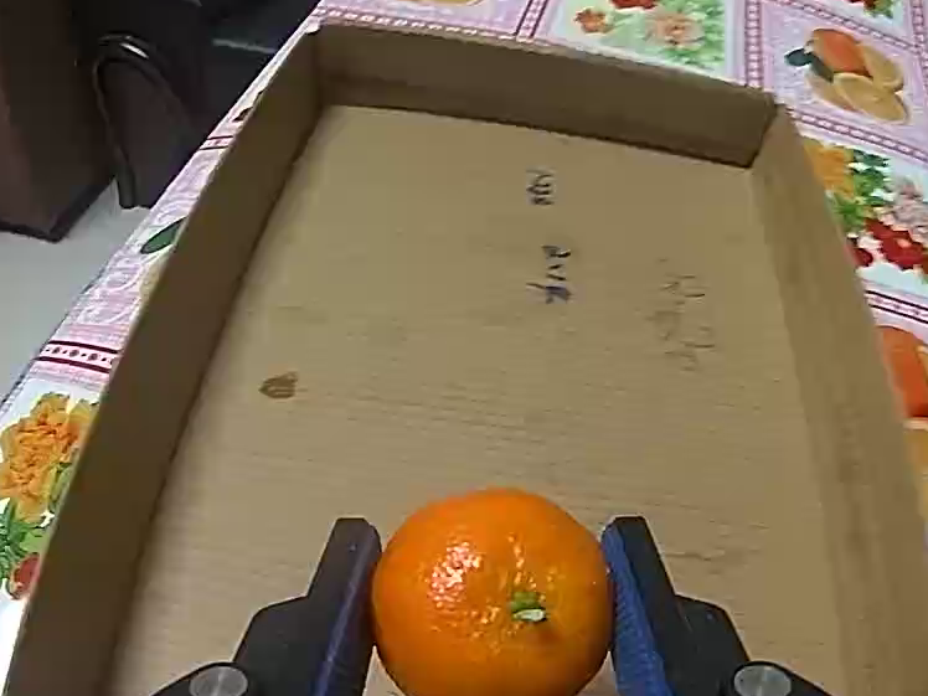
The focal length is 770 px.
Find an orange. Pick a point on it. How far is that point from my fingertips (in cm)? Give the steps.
Where the fingertips would meet: pixel (486, 543), depth: about 13.1 cm
Orange: pixel (488, 584), depth: about 9.8 cm
Forward = object depth - fingertip depth = 9.8 - 13.1 = -3.3 cm
Right of the fingertips: about 0.0 cm
Down from the fingertips: about -0.3 cm
Total distance = sqrt(forward^2 + right^2 + down^2) = sqrt((-3.3)^2 + 0.0^2 + (-0.3)^2) = 3.3 cm
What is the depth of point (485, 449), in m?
0.216
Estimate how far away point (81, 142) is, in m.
1.289
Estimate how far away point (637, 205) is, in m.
0.294
